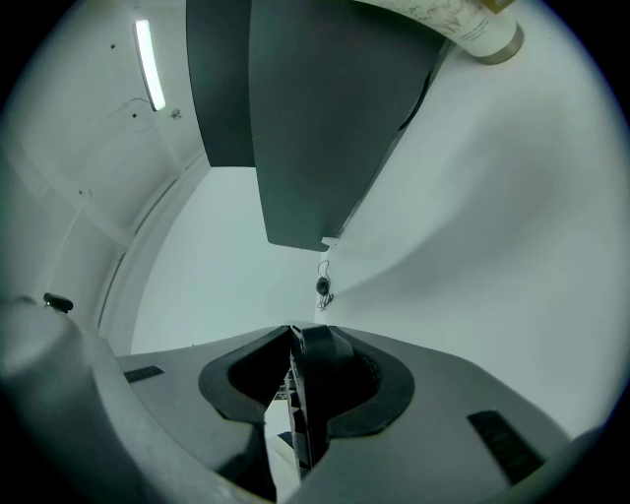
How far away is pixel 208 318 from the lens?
3.657 ft

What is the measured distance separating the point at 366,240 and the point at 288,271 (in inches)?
48.28

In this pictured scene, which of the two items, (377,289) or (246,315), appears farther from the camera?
(246,315)

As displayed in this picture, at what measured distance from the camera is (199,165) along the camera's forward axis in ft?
7.210

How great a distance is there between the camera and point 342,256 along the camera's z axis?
44.9 cm

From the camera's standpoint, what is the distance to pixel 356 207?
0.380 metres

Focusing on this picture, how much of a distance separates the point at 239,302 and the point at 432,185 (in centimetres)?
146.8

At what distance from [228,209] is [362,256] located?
1.897 meters

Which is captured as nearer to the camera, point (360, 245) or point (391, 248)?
point (391, 248)

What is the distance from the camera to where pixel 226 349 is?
0.066 meters

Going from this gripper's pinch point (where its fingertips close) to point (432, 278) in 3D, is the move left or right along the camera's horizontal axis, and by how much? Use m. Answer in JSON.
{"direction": "right", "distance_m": 0.134}

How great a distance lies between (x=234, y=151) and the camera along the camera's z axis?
353mm

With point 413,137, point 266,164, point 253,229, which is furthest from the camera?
point 253,229

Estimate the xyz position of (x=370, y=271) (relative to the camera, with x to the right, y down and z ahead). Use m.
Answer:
(0.108, 0.036, 0.268)

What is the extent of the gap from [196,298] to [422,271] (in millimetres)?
1656

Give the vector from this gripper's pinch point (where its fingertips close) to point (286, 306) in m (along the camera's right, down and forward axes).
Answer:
(-0.229, 0.444, 1.192)

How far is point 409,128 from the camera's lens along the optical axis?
0.570 feet

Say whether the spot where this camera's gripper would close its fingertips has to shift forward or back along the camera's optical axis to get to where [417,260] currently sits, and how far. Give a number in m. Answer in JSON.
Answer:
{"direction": "forward", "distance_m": 0.052}

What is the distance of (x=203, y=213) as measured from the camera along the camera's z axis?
161.8 centimetres

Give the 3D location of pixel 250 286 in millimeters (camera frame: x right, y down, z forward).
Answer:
(-588, 329, 1324)

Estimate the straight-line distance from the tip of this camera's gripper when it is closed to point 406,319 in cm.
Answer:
13.5

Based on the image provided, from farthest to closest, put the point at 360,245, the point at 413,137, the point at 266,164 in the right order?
1. the point at 360,245
2. the point at 266,164
3. the point at 413,137

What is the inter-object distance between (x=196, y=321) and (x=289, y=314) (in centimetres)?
87.8

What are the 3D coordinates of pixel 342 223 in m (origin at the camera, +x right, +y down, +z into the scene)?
(0.086, -0.083, 0.429)

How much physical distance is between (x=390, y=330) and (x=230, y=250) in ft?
5.275

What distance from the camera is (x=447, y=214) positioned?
0.120 metres

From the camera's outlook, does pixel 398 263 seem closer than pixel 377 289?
Yes
